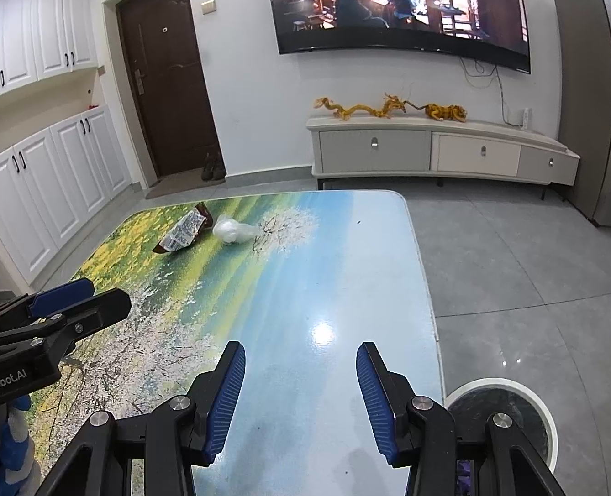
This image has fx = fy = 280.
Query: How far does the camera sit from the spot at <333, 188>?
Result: I'd estimate 1.58 meters.
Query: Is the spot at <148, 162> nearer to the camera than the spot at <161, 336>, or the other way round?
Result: That would be the spot at <161, 336>.
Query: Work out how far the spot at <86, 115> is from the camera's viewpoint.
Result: Roughly 1.59 meters.
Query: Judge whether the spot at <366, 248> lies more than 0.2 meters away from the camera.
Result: yes
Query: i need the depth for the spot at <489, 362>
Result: 0.62 meters.
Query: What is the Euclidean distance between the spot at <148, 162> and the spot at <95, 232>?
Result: They're about 0.90 meters apart.
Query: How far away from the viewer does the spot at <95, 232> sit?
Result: Roughly 1.76 meters from the viewpoint.
